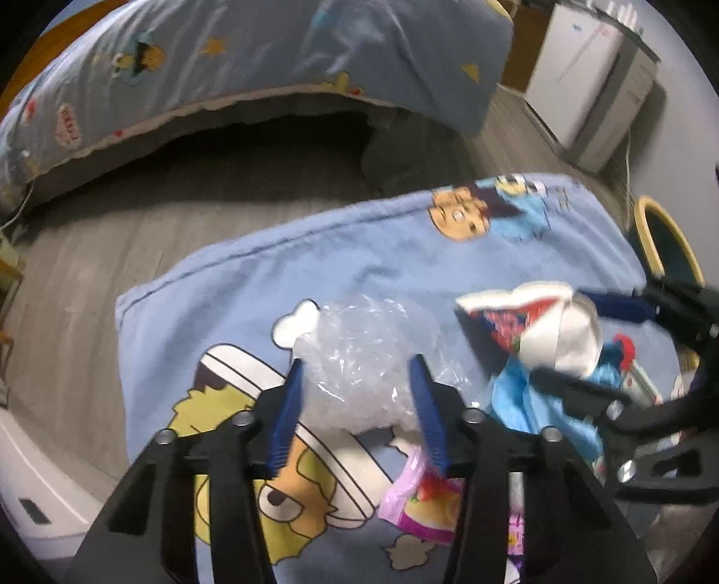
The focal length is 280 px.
Is the spot at (508, 125) farther from the camera than the spot at (477, 187)? yes
Is the spot at (168, 295) farther from the camera than the spot at (494, 84)? no
Is the spot at (233, 206) farther from the camera than the spot at (181, 154)? no
In three-dimensional space, how far apart are the spot at (477, 187) and the spot at (494, 84) in centimeters? 28.2 centimetres
Depth of the spot at (184, 364) from the viewer in centimeters? 15.1 centimetres
Report the point-to-point distance between the spot at (181, 154) and the spot at (233, 206). Report lengths in centimeters. 33.8 centimetres
